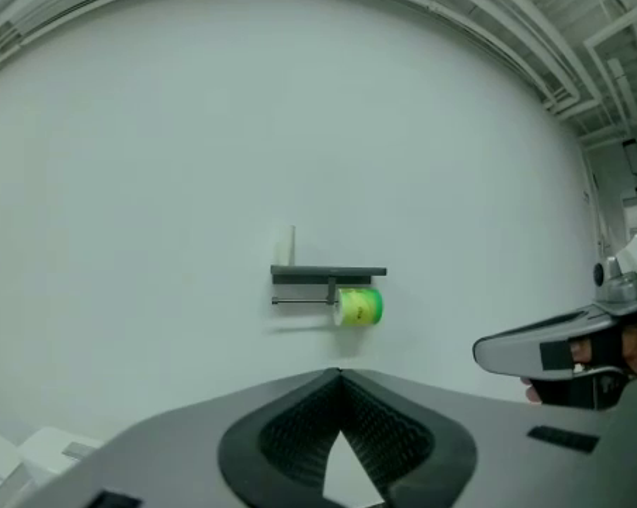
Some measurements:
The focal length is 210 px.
What distance separates the spot at <416, 263> from the camera?
Approx. 64 cm.
Looking at this photo, what's the depth of the spot at <212, 268>?
Approx. 54 cm.
What depth would a depth sensor at the camera report for the spot at <231, 93>?
Approx. 59 cm.
